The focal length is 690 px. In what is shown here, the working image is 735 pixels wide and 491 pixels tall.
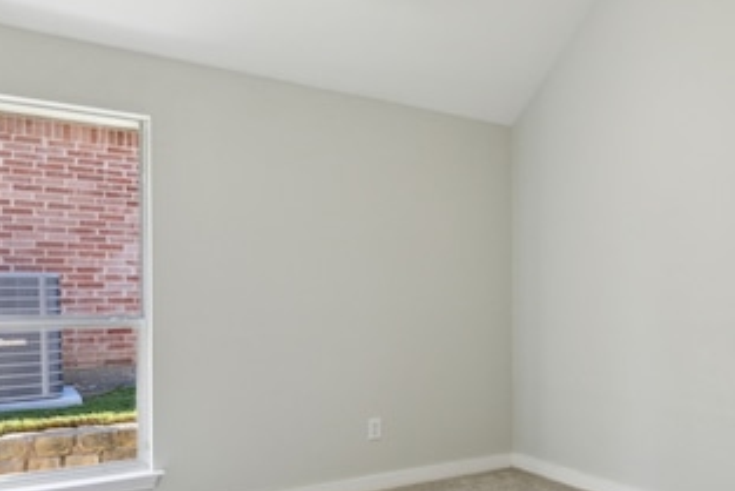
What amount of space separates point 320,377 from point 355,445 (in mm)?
469

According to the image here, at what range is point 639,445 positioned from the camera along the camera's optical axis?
138 inches

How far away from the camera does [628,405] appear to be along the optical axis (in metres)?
3.61

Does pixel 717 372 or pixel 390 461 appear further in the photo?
pixel 390 461

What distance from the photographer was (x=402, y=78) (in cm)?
421

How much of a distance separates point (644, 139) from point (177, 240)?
2510mm

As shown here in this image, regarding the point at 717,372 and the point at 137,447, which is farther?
the point at 137,447

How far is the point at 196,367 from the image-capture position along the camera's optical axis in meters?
3.76

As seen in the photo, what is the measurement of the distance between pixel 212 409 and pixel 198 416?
7cm

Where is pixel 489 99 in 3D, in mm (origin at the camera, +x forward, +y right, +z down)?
(4457, 809, -940)

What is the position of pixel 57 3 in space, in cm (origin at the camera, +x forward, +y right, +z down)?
(346, -131, -105)

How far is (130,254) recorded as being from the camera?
3784 millimetres

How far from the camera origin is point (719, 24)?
3.16m

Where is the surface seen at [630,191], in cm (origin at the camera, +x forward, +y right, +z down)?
(366, 147, -31)

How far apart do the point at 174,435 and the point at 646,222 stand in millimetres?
2696

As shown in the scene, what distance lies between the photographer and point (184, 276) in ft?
12.4

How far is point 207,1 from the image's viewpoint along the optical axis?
356cm

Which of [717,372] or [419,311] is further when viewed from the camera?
[419,311]

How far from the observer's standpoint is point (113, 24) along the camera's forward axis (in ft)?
11.8

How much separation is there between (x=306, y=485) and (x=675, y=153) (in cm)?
272

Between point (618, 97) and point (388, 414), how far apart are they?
91.2 inches
